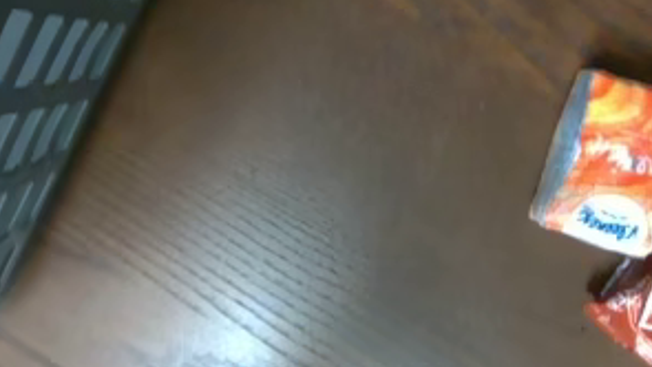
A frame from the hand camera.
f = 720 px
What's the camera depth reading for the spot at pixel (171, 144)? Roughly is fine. I'd say 368 millimetres.
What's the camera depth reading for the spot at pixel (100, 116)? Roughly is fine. I'd say 372 millimetres.
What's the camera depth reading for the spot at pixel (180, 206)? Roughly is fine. I'd say 371 millimetres.
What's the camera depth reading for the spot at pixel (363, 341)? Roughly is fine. I'd say 366 millimetres.
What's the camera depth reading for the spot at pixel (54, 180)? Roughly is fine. I'd say 348 millimetres.
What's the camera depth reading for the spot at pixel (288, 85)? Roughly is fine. I'd say 357 millimetres.
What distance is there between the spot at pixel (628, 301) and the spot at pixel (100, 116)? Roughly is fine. It comes to 272 millimetres.
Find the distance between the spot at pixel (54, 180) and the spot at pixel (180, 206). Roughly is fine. Around 60 millimetres, point to point.
